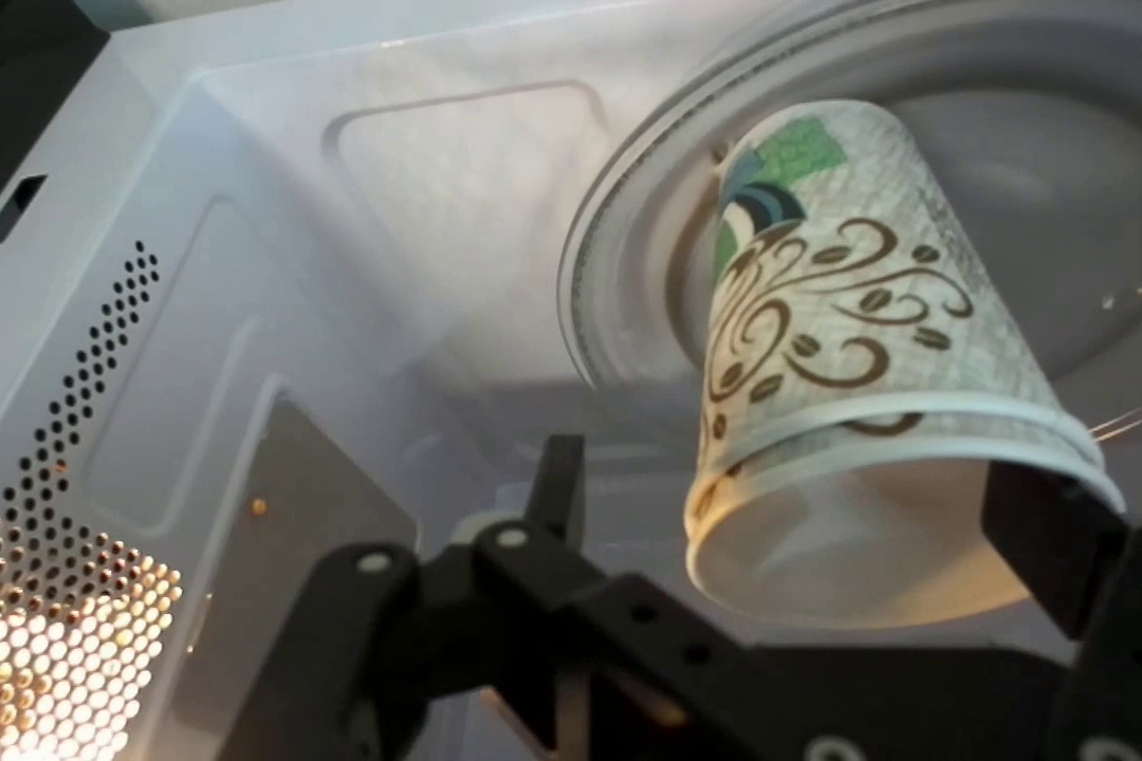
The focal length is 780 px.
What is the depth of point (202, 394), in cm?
22.3
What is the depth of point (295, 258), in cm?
26.8
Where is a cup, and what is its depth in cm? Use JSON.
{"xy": [879, 387], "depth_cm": 14.1}
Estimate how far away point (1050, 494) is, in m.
0.136
